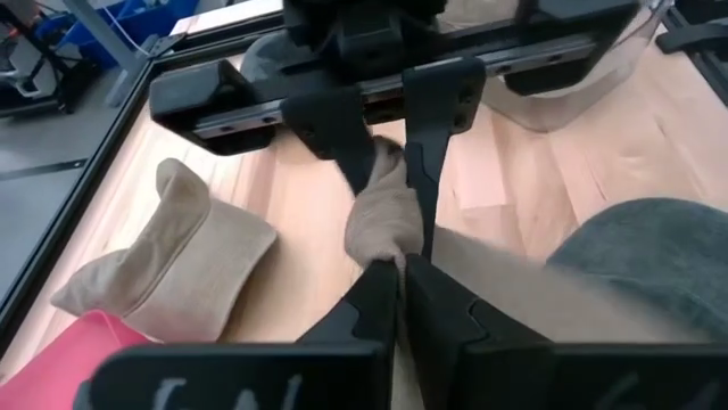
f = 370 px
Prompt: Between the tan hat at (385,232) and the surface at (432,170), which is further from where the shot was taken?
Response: surface at (432,170)

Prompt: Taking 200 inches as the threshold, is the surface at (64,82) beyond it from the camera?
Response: no

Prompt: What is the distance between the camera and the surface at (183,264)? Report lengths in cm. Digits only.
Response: 33.0

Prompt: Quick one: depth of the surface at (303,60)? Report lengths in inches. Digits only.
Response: 5.8

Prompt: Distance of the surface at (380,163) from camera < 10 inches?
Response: yes

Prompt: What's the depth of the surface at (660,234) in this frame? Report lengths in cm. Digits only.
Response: 26.4

